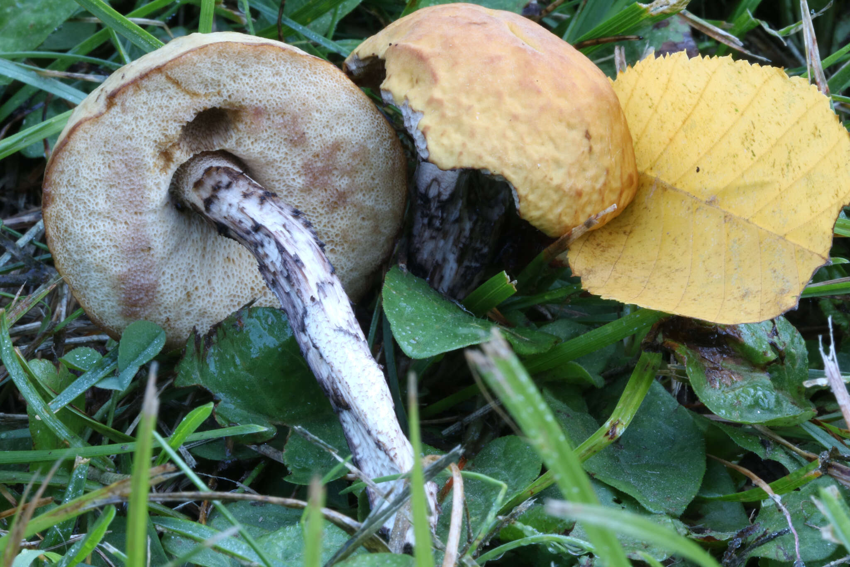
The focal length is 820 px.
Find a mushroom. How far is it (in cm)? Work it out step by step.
Location: (247, 192)
Endpoints: (104, 83), (431, 495)
Size in the image = sqrt((431 - 104)^2 + (495 - 83)^2) = 526 px
True size ≈ 10.9 cm
Distance from the camera = focal length * true size / size in the image = 820 * 10.9 / 526 = 17.0 cm
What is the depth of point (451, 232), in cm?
18.7
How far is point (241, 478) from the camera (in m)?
0.176
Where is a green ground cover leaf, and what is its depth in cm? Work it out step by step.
Location: (443, 320)
Endpoints: (383, 303), (545, 351)
Size in the image = sqrt((545 - 383)^2 + (351 - 303)^2) = 169 px
True size ≈ 3.4 cm
Distance from the camera = focal length * true size / size in the image = 820 * 3.4 / 169 = 16.5 cm
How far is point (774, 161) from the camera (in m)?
0.157
